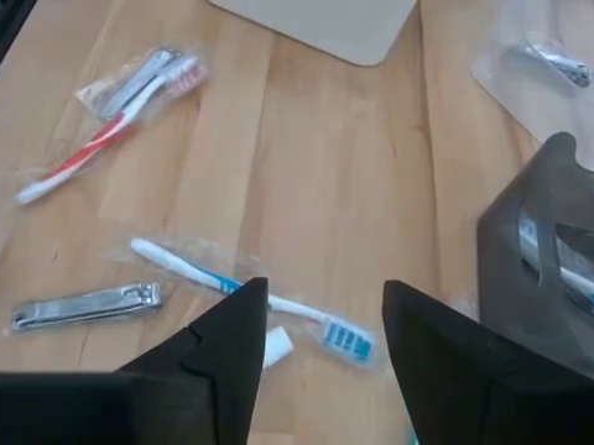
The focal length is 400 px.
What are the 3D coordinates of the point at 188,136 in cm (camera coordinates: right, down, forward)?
(-7.8, -6.2, 29.1)

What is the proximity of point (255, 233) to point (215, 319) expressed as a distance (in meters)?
0.19

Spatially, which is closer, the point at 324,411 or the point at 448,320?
the point at 448,320

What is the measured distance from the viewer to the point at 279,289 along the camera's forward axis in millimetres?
251

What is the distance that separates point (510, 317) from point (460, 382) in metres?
0.19

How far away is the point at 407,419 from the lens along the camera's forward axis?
0.23 meters

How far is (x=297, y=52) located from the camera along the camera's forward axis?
34.5cm

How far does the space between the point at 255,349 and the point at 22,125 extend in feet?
0.91

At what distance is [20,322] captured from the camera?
0.22 m

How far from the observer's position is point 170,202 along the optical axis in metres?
0.27

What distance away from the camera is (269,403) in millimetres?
222

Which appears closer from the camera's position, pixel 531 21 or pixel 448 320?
pixel 448 320

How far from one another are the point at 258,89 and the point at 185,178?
0.325 feet

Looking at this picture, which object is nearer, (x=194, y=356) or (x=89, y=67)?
(x=194, y=356)

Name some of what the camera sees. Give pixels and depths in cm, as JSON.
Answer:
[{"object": "blue-and-white toothbrush", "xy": [295, 308], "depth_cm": 24.1}, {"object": "shiny nail clipper", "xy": [87, 307], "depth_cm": 22.2}, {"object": "red toothbrush", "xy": [90, 148], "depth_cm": 26.8}]

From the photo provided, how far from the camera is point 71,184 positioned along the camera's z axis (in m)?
0.26

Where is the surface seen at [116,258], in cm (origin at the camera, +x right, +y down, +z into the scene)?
(-11.0, 2.2, 24.4)

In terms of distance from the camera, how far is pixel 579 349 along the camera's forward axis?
0.595 ft
